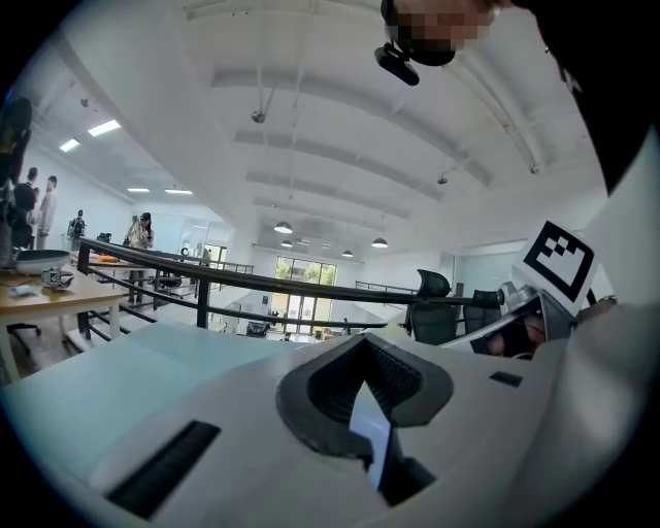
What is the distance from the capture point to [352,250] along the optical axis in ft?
24.31

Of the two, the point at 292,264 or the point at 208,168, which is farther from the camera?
the point at 292,264

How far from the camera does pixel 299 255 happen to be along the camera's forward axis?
713.8 centimetres

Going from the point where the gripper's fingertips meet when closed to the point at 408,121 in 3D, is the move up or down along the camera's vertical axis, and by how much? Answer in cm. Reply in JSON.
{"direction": "up", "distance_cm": 231.4}

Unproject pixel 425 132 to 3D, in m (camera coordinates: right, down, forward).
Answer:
(1.738, -2.170, 2.014)

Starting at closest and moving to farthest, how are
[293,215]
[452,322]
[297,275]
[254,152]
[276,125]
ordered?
[452,322] < [276,125] < [254,152] < [293,215] < [297,275]

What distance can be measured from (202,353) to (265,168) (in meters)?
4.75

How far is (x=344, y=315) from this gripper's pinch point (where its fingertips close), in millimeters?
8137

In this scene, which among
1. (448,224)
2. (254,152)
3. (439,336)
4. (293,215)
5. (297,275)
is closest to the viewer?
(439,336)

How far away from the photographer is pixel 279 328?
7.68 metres

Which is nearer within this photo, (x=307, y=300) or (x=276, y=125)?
(x=276, y=125)

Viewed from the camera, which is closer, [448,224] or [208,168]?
[208,168]

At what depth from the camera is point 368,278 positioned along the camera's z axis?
7.24 metres

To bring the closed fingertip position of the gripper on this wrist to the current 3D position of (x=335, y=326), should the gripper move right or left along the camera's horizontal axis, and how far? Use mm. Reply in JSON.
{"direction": "right", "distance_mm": 47}

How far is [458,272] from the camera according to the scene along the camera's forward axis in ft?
14.49

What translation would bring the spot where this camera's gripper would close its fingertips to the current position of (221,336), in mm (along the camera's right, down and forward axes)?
(-463, 299, 432)

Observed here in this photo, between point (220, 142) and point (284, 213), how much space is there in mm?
3918

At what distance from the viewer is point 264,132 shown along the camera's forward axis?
8.554ft

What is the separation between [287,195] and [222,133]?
9.363 feet

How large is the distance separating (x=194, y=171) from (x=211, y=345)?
3.34 metres

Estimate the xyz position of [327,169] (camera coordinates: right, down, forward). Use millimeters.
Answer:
(11, -2287, 3818)

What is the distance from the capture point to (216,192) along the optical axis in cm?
315.2

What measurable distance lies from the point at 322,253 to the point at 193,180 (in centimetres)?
574.3

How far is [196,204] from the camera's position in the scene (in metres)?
4.36

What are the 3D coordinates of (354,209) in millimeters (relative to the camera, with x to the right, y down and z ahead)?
(1014, -1692, 5582)

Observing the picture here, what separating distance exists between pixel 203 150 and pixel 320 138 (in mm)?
2428

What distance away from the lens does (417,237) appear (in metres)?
5.00
